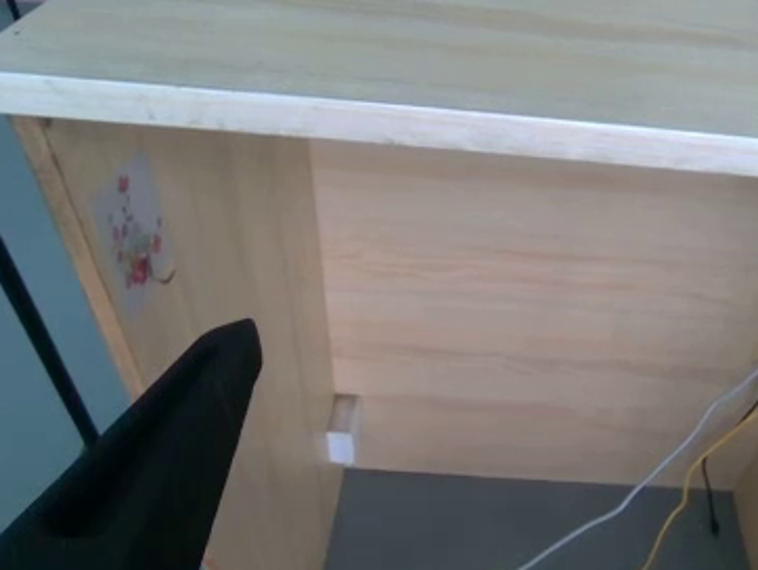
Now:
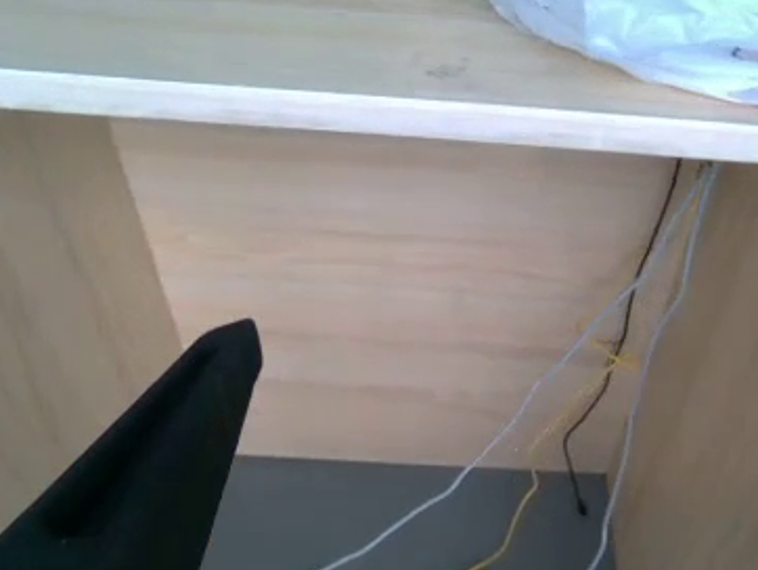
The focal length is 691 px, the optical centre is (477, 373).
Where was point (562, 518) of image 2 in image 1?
[697, 537]
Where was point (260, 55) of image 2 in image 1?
out of view
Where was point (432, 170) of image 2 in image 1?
[635, 192]
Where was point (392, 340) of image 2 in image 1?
[550, 359]
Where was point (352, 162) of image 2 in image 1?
[556, 183]
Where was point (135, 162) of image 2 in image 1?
[331, 181]
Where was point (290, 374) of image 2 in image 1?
[436, 392]
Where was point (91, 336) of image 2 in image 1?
[294, 363]
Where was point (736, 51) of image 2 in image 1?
out of view
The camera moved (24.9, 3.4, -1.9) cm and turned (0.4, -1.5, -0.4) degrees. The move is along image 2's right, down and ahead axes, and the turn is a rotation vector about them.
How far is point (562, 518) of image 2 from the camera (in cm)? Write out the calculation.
Same point in image 1: (697, 537)
Lens distortion: small
Corrected for the turn = (697, 537) rotated by (-0.4, 1.5, 0.4) degrees = (716, 545)
Shift in x = 716 − 562 = 154 px
Pixels from centre = 716 − 477 = 239 px
Depth = (focal length × move right − pixels from centre × move ahead) ÷ shift = (691 × 24.9 − 239 × (-1.9)) ÷ 154 = (17205.9 − (-454.1)) ÷ 154 = 17660 ÷ 154 = 114.7 cm
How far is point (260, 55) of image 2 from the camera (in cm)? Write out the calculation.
Same point in image 1: out of view, so can't triangulate
Depth by eye ≈ 32.5 cm
